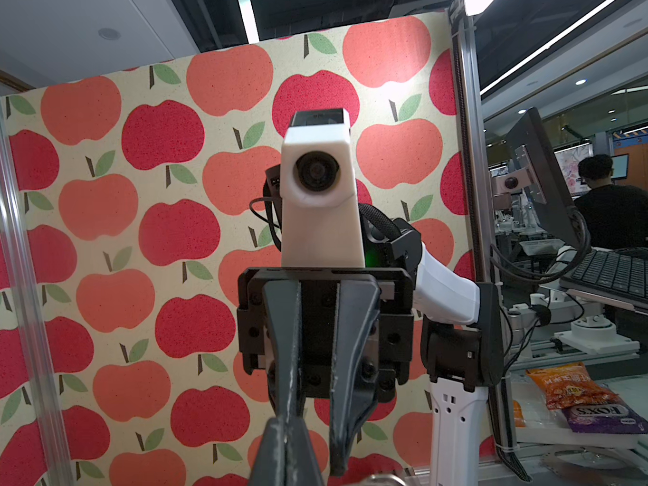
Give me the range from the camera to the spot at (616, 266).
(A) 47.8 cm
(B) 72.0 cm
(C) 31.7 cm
(B) 72.0 cm
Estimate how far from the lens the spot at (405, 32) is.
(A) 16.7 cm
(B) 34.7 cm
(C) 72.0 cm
(C) 72.0 cm
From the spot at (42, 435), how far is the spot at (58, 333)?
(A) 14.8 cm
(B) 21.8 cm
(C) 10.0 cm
(B) 21.8 cm
